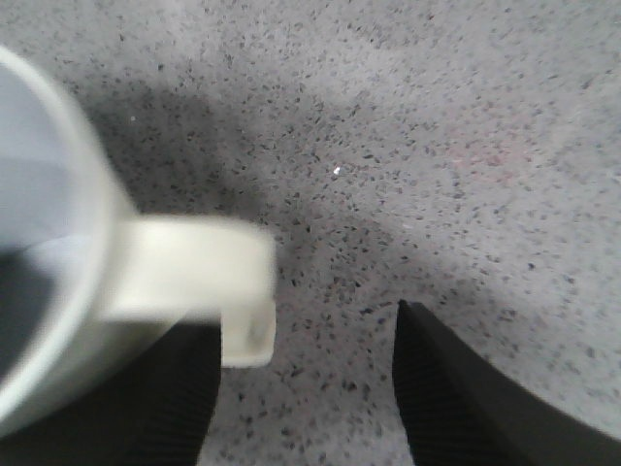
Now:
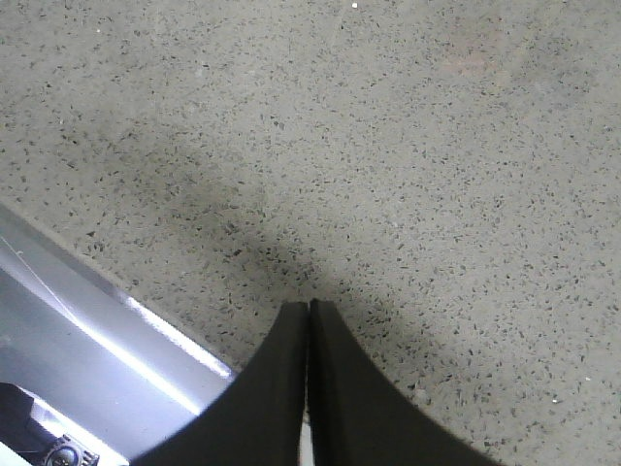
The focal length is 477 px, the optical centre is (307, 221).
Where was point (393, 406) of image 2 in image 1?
on the gripper
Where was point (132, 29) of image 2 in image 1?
out of view
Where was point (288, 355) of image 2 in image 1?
on the gripper
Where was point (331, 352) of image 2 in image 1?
on the gripper
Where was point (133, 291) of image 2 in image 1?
out of view
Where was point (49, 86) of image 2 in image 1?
out of view
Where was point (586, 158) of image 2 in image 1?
out of view
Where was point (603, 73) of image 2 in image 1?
out of view
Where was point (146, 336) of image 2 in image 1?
out of view
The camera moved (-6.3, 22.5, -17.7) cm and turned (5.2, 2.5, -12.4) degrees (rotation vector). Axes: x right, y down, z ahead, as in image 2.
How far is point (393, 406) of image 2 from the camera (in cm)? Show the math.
Match in image 1: it moves with the camera, so can't triangulate
Depth ≈ 7.1 cm
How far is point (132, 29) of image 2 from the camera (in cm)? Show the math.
Match in image 1: out of view, so can't triangulate
Depth ≈ 27.9 cm
